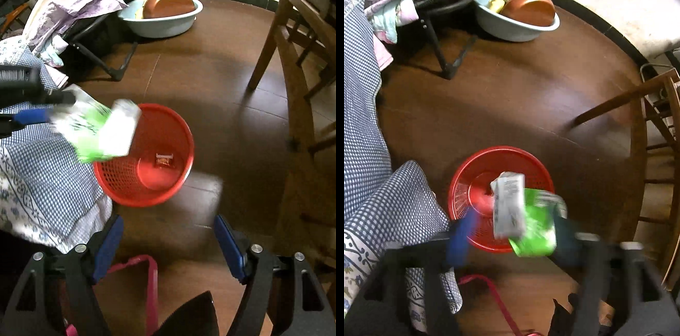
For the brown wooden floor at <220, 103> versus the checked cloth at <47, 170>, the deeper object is the brown wooden floor.
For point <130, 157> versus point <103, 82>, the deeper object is point <103, 82>.
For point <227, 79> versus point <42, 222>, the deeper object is point <227, 79>.
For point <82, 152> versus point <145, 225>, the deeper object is point <145, 225>.
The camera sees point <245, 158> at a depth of 440 mm.
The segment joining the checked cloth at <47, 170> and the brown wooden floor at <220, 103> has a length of 513 mm.
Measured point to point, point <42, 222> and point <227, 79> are 654 mm apart.
